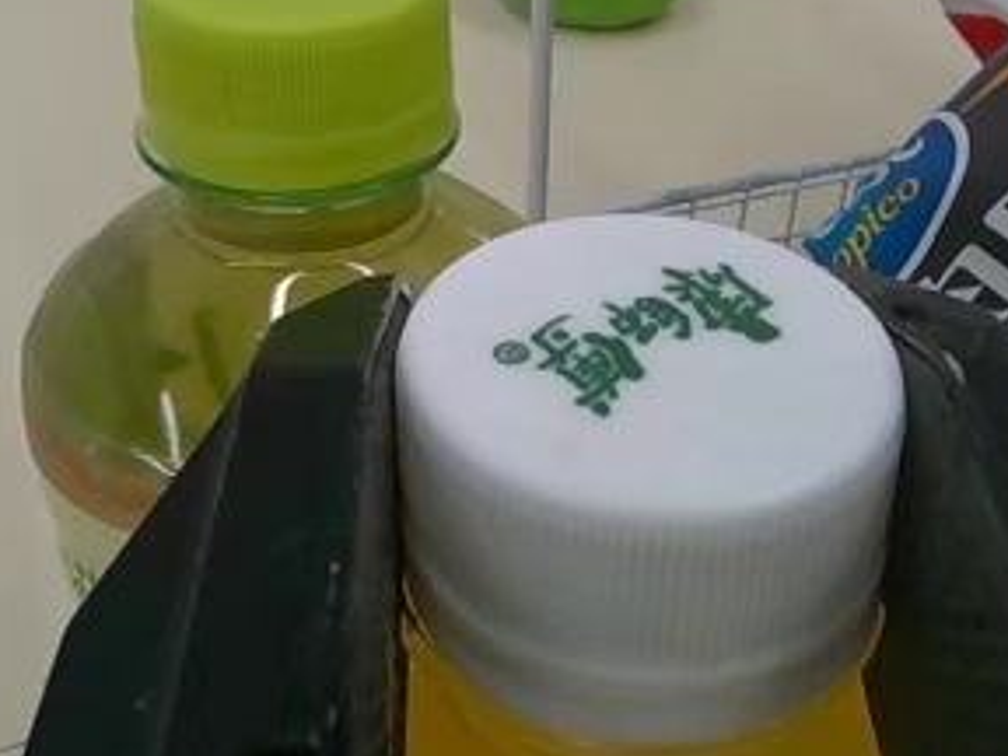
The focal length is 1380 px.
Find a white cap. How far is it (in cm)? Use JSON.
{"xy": [652, 411], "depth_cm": 7.8}
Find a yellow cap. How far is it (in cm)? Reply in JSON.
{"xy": [295, 61], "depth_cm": 12.0}
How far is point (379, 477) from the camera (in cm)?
7.6
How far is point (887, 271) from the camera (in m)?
0.221
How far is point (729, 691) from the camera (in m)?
0.076
